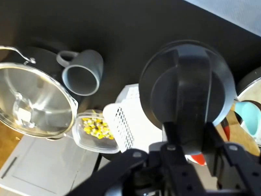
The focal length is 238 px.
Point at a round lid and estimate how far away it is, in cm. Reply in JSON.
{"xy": [162, 88], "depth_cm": 16.5}
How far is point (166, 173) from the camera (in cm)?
10.5
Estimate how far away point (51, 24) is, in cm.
59.7
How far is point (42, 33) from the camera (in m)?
0.614
